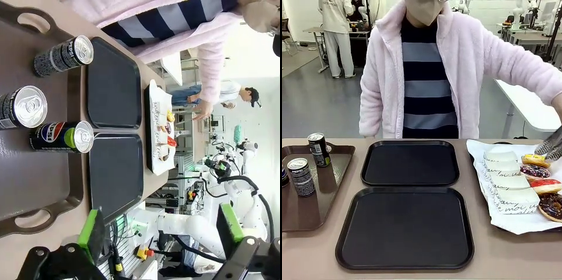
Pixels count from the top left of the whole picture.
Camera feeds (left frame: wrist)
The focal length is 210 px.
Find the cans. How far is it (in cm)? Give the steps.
Pixel: (62, 136)
Edge pixels: (61, 122), (61, 150)
Size in pixels = 150 - 122 = 28 px
Physical size ≈ 4.4 cm
Distance from the camera = focal length * physical size / size in pixels = 210 * 4.4 / 28 = 33.0 cm
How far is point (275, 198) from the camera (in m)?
3.83
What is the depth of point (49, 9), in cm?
35.2
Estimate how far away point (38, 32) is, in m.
0.34
